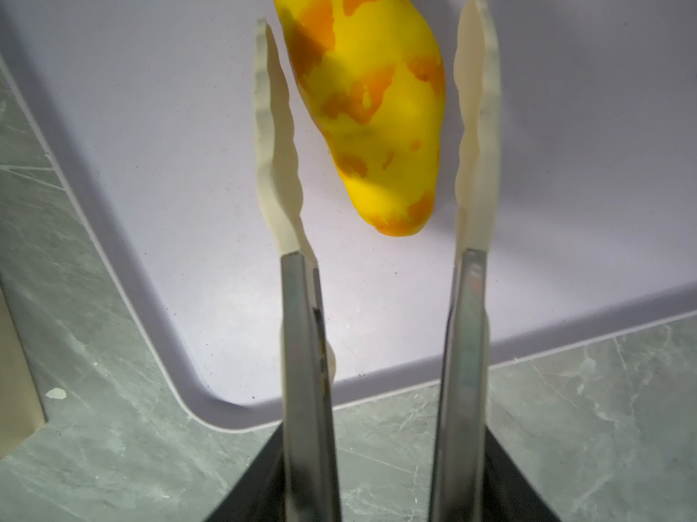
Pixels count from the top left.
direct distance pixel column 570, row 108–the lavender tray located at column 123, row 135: 22.7 cm.
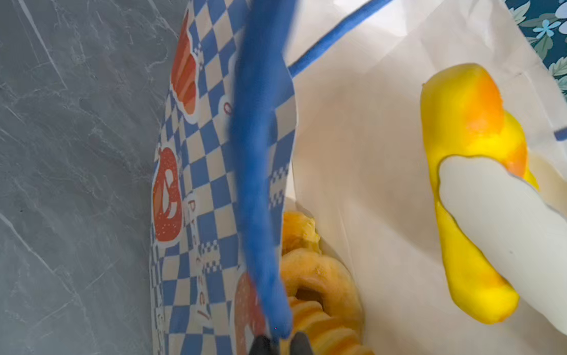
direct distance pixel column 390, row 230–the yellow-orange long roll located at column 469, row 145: 14.8 cm.
